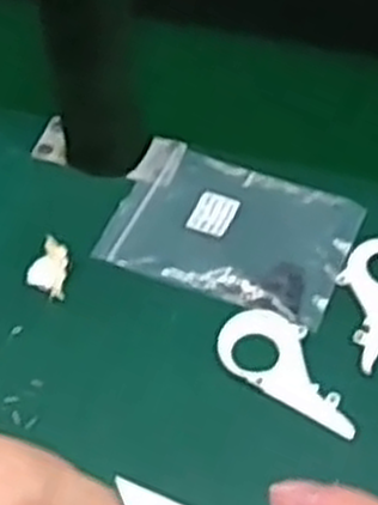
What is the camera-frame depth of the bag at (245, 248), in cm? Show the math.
Edges: (124, 198), (341, 270)
Real size parallel to the image plane ≈ 14.7 cm
Size in the image = √((341 − 124)² + (270 − 198)²) = 229 px
Focal length ≈ 940 px
Depth = focal length × real size ÷ size in the image = 940 × 14.7 ÷ 229 = 60.3 cm
